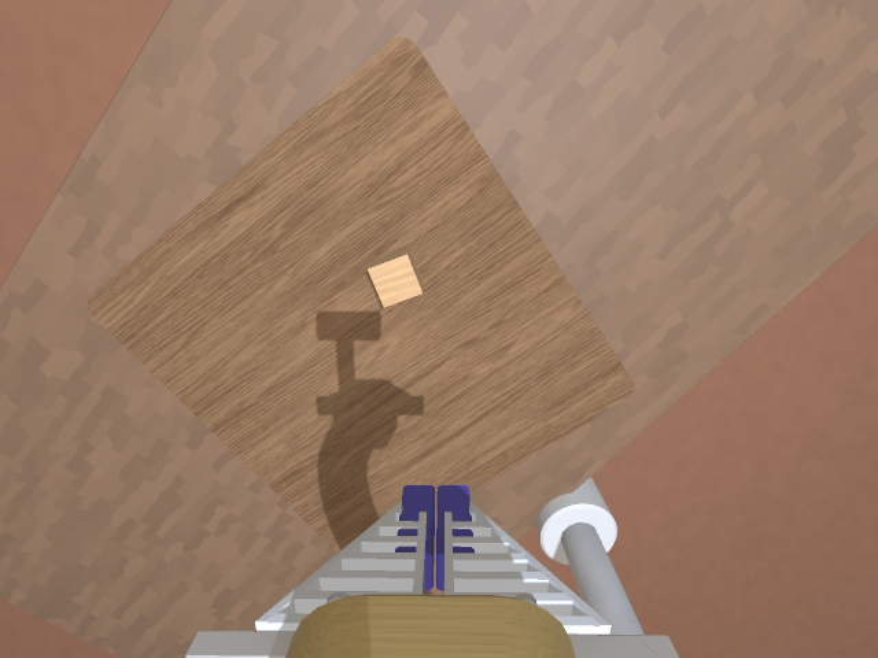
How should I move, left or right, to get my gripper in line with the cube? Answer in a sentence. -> With the gripper as reference, the cube sits to the left.
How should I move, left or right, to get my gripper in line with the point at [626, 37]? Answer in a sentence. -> With the gripper as reference, the point at [626, 37] sits to the right.
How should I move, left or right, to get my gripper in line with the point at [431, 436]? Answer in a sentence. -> With the gripper as reference, the point at [431, 436] sits to the left.
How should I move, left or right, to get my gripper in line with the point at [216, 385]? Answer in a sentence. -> With the gripper as reference, the point at [216, 385] sits to the left.
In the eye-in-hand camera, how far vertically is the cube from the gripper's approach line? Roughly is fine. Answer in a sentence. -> In the wrist view, the vertical jog that puts the tool tip in line with the cube is 13 mm up.
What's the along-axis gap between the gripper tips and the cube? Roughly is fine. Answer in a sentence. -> Depth-wise, along the approach, the cube lies in front of the fingers by 281 mm.
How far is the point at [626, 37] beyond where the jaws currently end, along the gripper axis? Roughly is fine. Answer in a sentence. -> Projected onto the approach axis, the distance from the fingertips to the point at [626, 37] comes to 326 mm.
